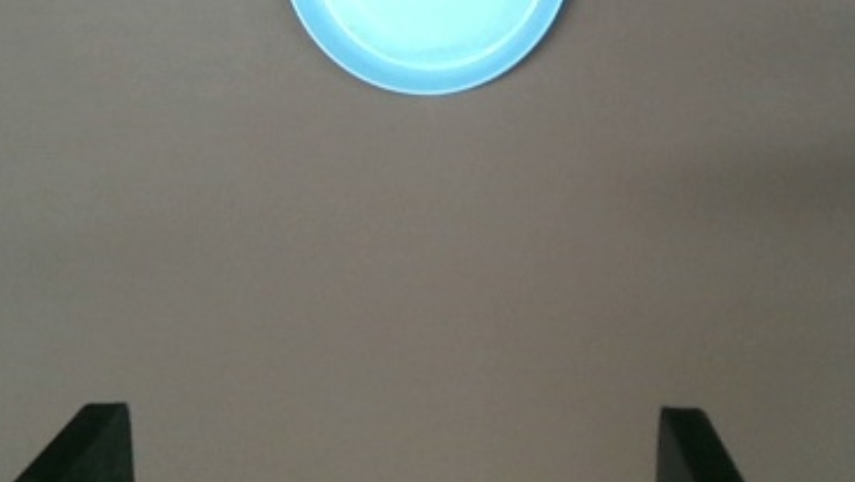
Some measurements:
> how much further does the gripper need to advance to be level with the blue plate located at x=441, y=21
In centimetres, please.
41.9
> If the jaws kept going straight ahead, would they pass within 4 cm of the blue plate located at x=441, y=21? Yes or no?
no
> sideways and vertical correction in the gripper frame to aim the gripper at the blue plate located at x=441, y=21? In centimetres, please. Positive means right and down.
0.3, -8.8
